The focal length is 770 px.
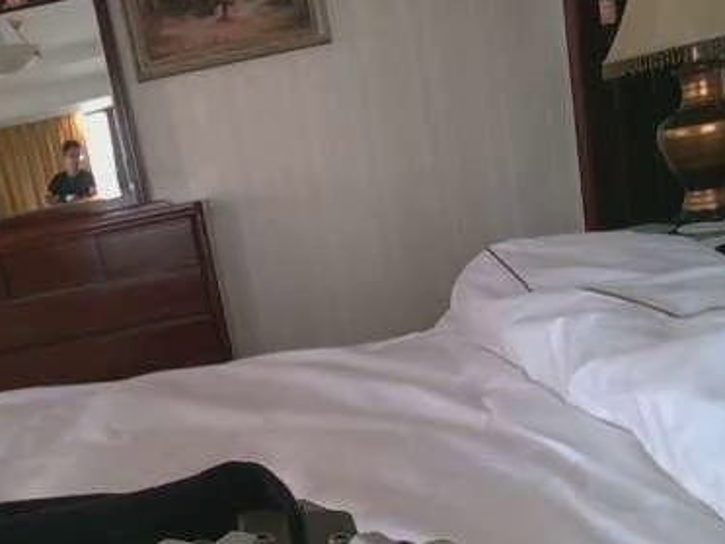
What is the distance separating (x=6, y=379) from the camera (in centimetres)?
267.9

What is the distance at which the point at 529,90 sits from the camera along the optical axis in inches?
131.59

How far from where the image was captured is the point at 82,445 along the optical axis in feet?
3.112

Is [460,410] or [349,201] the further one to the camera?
[349,201]

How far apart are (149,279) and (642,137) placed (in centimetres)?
198.2

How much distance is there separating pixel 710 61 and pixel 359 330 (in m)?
1.726

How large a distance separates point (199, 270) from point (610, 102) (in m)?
1.742

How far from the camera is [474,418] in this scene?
0.859m

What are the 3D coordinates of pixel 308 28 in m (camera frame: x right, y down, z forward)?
(-0.223, -0.973, 3.171)

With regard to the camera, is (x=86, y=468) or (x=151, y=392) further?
(x=151, y=392)

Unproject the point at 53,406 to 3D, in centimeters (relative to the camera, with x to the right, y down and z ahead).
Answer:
(-49.6, 21.5, 116.5)

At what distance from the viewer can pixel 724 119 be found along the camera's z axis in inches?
80.60

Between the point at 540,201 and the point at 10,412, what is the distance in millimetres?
2643

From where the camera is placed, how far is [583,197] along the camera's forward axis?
11.044ft

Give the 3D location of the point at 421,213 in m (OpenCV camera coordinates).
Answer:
(0.242, -0.241, 3.339)

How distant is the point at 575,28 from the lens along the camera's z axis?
126.70 inches

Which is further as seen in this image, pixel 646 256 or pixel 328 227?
pixel 328 227

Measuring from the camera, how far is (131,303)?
272.7cm

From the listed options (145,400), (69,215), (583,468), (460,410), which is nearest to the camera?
(583,468)

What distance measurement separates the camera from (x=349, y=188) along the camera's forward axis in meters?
3.283

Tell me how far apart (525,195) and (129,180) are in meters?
1.654

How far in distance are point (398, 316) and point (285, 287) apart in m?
0.509

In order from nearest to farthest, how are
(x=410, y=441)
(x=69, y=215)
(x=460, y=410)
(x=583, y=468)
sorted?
1. (x=583, y=468)
2. (x=410, y=441)
3. (x=460, y=410)
4. (x=69, y=215)
